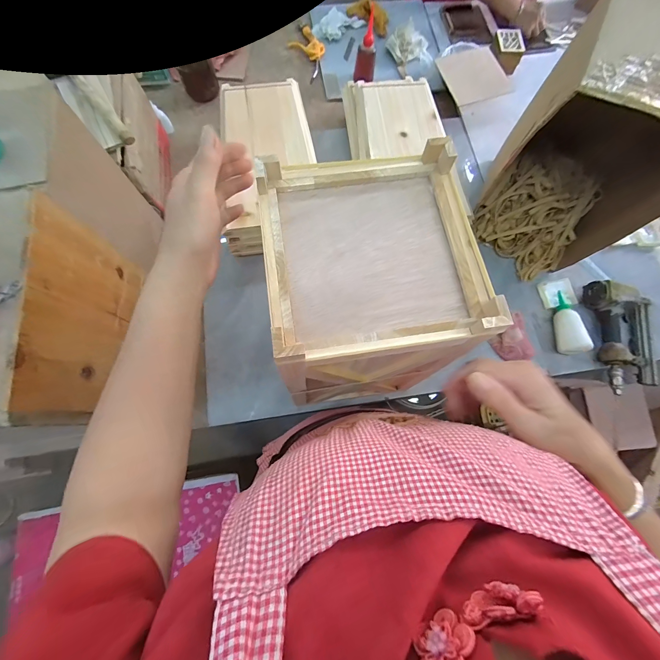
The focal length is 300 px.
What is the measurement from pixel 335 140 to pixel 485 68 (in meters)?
0.469

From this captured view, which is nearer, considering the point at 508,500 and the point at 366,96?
the point at 508,500

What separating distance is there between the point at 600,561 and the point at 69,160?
0.722 metres

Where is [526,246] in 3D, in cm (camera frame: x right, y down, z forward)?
(49.9, -21.3, 75.5)

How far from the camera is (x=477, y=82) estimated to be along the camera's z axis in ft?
2.802

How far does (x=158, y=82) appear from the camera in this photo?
0.881 meters

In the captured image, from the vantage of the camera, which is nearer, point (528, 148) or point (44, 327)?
point (44, 327)

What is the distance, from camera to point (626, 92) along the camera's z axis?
0.425m

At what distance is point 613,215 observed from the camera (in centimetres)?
65.3

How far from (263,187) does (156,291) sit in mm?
150

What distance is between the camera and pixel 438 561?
146 millimetres

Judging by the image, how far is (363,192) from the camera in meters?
0.329

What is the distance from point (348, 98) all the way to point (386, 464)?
0.957m

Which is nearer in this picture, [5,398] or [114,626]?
[114,626]

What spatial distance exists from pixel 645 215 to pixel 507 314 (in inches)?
23.27

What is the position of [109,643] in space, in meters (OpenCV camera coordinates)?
(-0.104, 0.147, 0.140)

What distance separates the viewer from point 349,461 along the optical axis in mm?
209

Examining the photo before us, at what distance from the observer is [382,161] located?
0.334 m

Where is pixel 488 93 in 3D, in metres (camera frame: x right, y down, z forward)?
(0.459, -0.683, 0.860)

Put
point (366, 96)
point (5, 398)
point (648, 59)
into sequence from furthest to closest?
point (366, 96) > point (648, 59) > point (5, 398)

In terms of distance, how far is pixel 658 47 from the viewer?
442 mm

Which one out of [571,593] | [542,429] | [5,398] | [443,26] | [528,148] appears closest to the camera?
[571,593]

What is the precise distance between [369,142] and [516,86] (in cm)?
49.6
